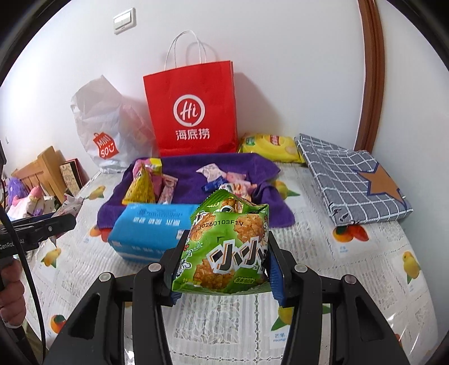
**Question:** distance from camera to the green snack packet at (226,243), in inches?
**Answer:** 3.0 in

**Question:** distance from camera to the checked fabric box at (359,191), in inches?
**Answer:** 12.0 in

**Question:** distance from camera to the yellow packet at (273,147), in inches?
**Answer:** 17.8 in

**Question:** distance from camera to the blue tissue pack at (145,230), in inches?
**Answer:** 8.5 in

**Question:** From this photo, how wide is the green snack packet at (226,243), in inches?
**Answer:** 1.7 in

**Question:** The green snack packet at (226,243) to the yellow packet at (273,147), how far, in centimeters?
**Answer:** 42.0 cm

